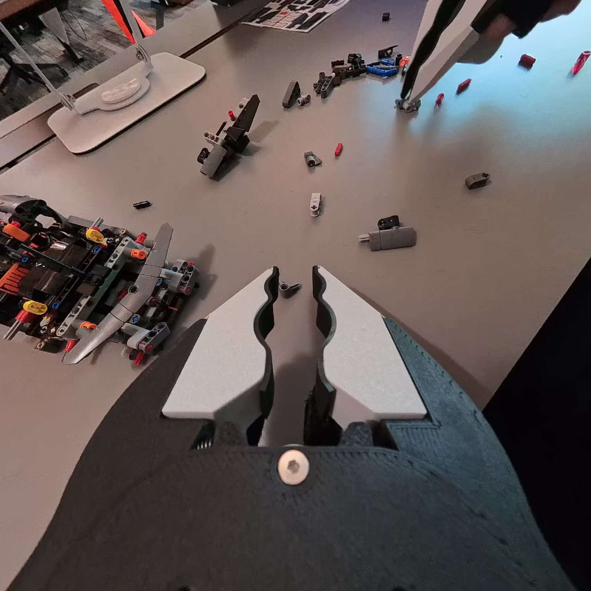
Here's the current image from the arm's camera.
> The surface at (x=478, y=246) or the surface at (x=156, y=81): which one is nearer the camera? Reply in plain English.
The nearer one is the surface at (x=478, y=246).
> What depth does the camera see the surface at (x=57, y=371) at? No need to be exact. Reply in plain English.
About 19 cm.
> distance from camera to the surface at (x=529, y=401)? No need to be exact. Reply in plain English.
Estimated at 13 cm.
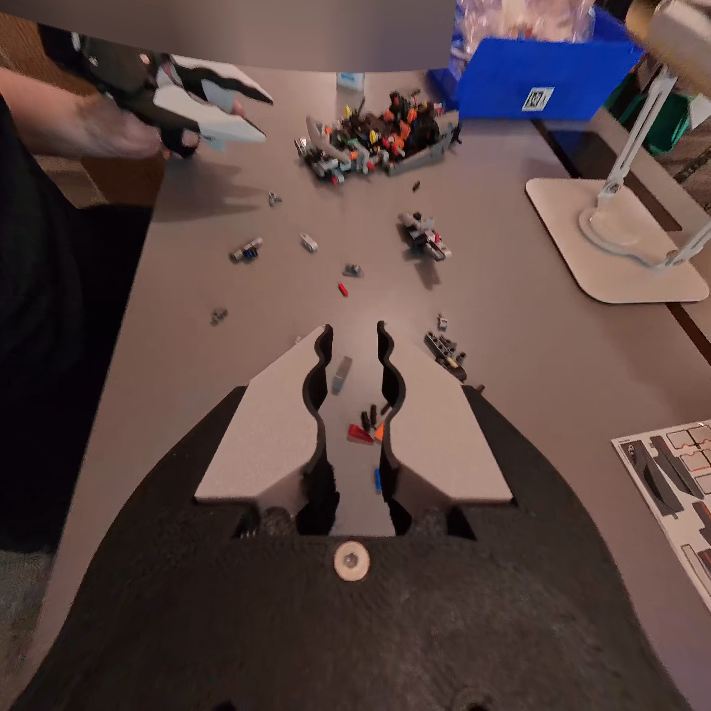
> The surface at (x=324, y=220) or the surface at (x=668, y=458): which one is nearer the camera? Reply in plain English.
The nearer one is the surface at (x=668, y=458).
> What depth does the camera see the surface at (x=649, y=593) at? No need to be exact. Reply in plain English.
About 21 cm.
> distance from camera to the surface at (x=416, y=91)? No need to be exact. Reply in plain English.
Estimated at 45 cm.
